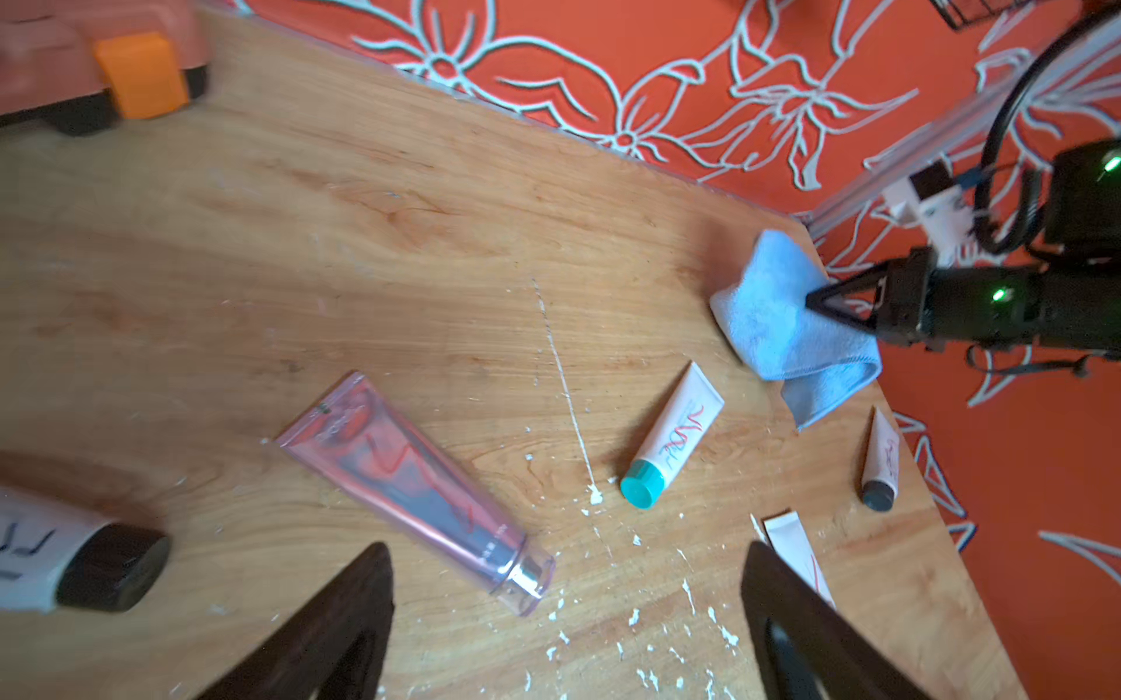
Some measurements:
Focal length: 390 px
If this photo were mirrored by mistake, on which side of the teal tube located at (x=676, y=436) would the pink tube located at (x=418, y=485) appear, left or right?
right
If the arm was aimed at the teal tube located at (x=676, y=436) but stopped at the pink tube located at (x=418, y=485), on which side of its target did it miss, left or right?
left
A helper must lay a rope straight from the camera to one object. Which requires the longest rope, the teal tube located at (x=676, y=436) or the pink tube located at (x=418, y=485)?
the teal tube
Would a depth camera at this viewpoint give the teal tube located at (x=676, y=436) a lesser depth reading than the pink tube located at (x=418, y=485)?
no
